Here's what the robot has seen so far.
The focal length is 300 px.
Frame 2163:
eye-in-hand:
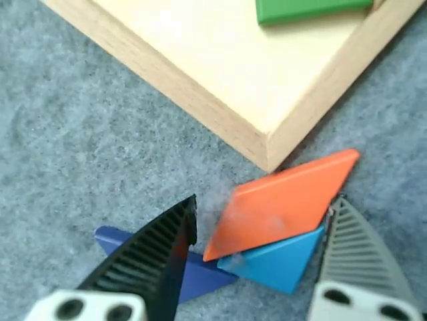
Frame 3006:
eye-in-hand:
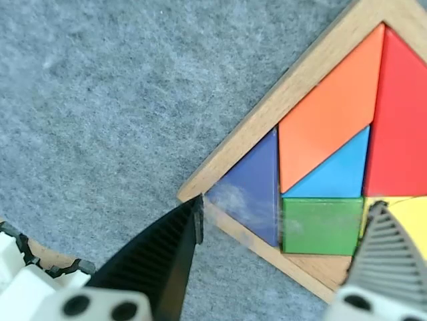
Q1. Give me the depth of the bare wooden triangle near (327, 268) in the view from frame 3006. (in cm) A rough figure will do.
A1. Estimated at 16 centimetres.

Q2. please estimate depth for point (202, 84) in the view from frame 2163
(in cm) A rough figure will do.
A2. Depth: 11 centimetres.

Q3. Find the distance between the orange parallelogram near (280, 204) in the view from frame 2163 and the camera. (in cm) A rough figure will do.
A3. Approximately 12 centimetres.

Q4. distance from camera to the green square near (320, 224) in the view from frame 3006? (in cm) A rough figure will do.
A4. Around 15 centimetres.

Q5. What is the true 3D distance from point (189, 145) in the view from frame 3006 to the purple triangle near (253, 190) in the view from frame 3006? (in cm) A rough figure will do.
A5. My estimate is 4 centimetres.

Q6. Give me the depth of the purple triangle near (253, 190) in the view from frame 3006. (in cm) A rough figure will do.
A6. 14 centimetres.

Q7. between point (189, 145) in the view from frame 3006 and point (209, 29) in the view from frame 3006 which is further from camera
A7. I'd go with point (189, 145) in the view from frame 3006.

